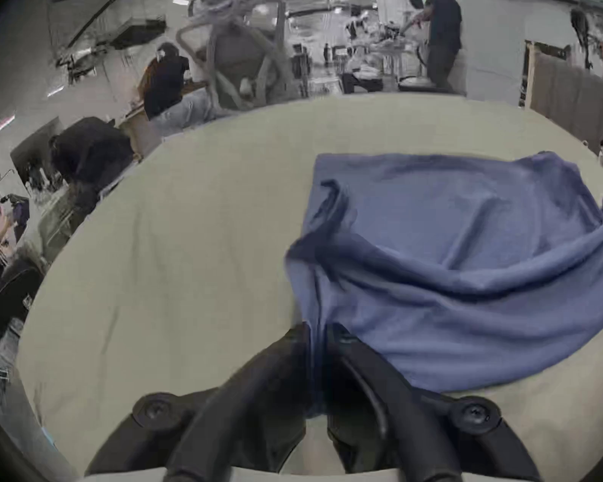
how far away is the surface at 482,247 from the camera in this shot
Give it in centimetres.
The camera is 16.1 cm from the surface at 482,247.
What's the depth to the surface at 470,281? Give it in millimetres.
The camera is 137 mm from the surface at 470,281.
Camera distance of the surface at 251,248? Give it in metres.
The depth is 0.236 m.
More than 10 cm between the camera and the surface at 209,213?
yes
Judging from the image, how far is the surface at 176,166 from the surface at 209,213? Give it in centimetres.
It comes to 34.7 cm.
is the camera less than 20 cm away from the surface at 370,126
no
